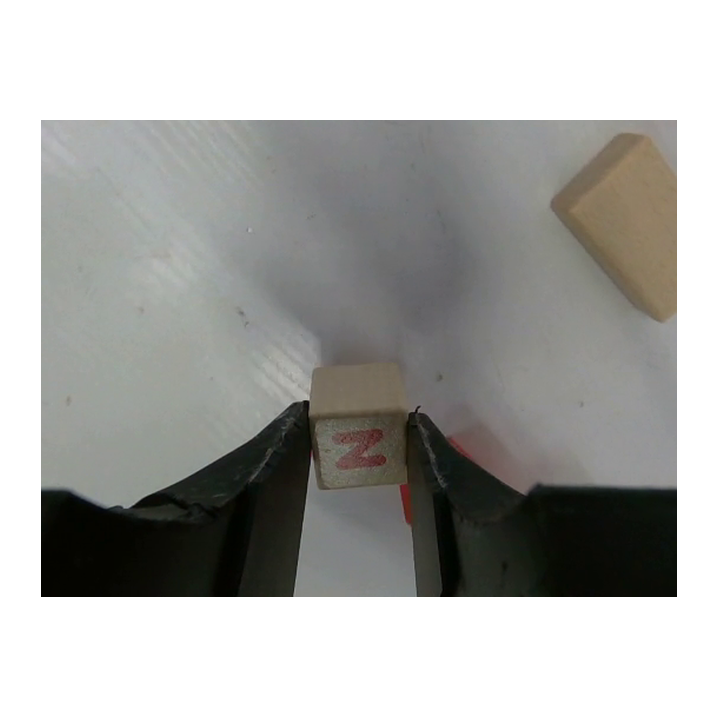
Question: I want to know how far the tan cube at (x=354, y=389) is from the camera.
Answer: Around 14.7 centimeters.

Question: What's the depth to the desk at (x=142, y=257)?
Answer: Around 15.4 centimeters.

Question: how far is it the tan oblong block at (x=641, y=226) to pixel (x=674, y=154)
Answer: Around 2.9 centimeters.

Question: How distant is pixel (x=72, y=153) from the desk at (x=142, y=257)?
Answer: Around 3.4 centimeters.

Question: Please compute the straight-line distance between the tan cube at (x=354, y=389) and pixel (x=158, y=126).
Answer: Around 9.6 centimeters.

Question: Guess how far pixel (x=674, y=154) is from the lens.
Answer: Around 14.6 centimeters.

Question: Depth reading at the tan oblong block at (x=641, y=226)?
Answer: Around 14.2 centimeters.

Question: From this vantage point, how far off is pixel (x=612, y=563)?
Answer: Around 3.0 centimeters.

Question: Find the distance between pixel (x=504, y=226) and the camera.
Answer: Around 15.5 centimeters.

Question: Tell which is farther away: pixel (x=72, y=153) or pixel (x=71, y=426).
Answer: Pixel (x=71, y=426).

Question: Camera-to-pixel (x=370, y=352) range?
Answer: Around 17.5 centimeters.

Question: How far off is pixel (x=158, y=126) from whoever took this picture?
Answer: Around 13.7 centimeters.

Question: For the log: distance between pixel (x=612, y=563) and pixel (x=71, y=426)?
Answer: Around 20.2 centimeters.

